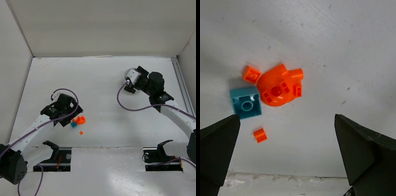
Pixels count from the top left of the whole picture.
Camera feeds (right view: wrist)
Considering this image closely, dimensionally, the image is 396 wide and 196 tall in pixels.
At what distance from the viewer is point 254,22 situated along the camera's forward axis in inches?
6.46

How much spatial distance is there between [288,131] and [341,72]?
0.126m

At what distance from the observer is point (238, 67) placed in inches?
7.03

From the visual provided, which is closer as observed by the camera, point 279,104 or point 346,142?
point 346,142

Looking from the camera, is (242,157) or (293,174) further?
(293,174)

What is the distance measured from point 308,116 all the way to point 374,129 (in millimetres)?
200

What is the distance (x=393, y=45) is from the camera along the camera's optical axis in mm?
269

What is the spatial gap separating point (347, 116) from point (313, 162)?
0.394 feet

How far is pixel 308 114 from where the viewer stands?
0.850 ft

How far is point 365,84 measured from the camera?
0.286 m

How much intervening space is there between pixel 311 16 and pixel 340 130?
135 mm

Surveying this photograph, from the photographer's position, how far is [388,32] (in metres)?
0.250

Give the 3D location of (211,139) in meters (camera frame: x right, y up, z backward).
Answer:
(-0.054, -0.026, -0.097)

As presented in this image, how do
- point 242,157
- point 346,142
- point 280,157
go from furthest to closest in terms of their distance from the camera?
1. point 280,157
2. point 242,157
3. point 346,142

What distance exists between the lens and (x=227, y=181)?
252 mm

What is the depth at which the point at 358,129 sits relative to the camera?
10.2 centimetres

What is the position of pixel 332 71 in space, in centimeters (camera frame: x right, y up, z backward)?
(5.1, 3.9, -23.9)
